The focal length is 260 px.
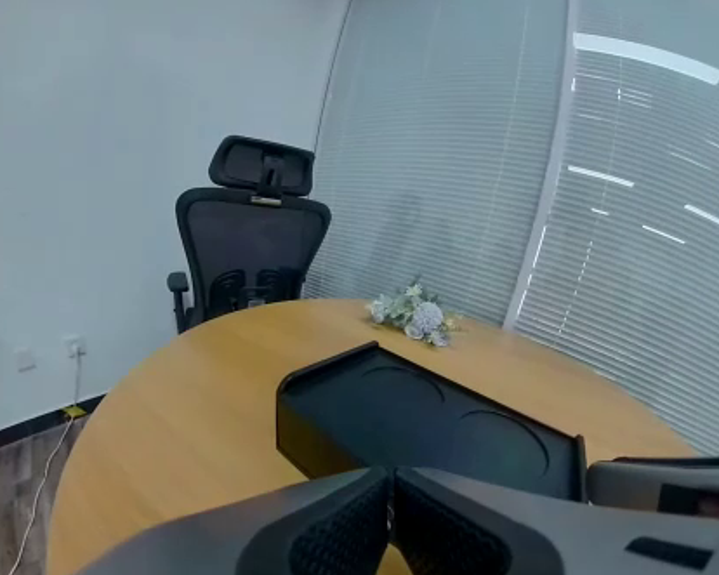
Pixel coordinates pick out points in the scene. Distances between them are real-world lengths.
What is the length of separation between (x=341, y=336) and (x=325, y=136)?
121.0 centimetres

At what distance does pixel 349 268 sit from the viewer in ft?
4.193

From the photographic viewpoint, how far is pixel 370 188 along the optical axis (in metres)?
1.168

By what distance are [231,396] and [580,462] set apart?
356 millimetres

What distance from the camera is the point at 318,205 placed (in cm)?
95.7

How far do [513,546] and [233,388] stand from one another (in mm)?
331

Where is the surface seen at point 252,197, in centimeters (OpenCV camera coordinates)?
(-33.0, -28.6, 80.4)

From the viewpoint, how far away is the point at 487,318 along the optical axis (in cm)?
86.0

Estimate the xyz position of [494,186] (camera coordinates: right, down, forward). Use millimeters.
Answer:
(450, -365, 834)

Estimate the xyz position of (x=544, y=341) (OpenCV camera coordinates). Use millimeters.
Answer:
(615, 158, 731)

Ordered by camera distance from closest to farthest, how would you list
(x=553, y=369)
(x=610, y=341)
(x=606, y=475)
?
(x=606, y=475), (x=553, y=369), (x=610, y=341)

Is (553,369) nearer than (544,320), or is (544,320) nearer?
(553,369)

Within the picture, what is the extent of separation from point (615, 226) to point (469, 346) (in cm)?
61.6

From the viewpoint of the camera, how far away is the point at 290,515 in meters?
0.057

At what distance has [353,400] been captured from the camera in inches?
8.05

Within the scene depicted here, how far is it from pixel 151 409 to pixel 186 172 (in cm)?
125.6

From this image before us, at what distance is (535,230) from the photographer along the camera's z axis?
740 mm

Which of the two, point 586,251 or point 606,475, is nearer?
point 606,475

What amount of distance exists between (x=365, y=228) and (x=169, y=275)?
923 millimetres

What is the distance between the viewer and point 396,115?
3.486 ft

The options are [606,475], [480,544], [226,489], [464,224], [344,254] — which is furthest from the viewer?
[344,254]

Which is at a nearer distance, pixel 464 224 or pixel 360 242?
pixel 464 224

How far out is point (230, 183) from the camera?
0.797 m
